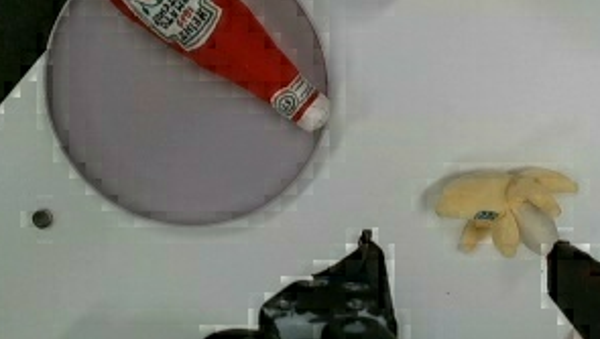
Q: Need depth of the banana from the camera. (Unit: cm) Answer in JSON.
A: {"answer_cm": 57.8}
Q: What's the z-distance of the point at column 86, row 72 from the camera? (Unit: cm) Answer in JSON.
A: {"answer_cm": 58.1}
